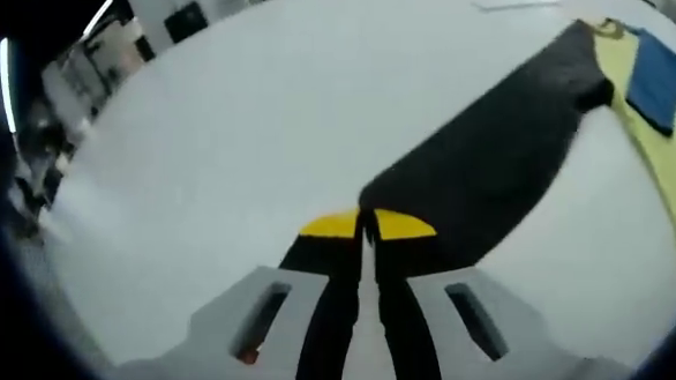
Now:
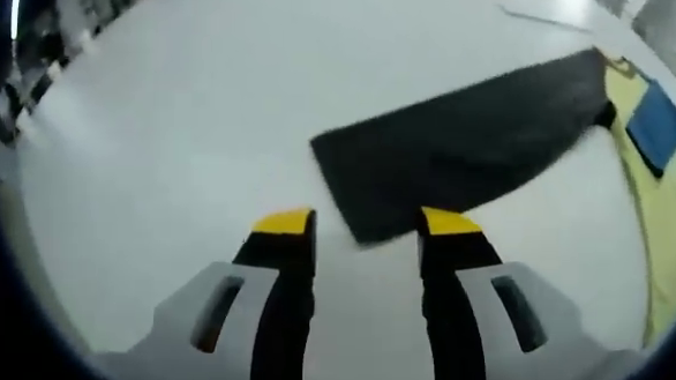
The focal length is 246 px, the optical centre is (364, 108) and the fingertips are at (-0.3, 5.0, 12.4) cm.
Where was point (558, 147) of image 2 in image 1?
[566, 142]
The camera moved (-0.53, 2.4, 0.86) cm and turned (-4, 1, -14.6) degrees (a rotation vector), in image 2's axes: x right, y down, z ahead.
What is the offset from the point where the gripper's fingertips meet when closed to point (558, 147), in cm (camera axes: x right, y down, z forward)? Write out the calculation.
Same point in image 1: (566, 142)
Lens distortion: too large to triangulate
Depth ≈ 15.9 cm
Right of the camera ≈ 16.5 cm
Down from the camera ≈ 3.3 cm
Offset = (right, down, depth) − fingertips = (16.5, 3.3, 15.9) − (-0.3, 5.0, 12.4) = (16.8, -1.7, 3.5) cm
Between the fingers? no
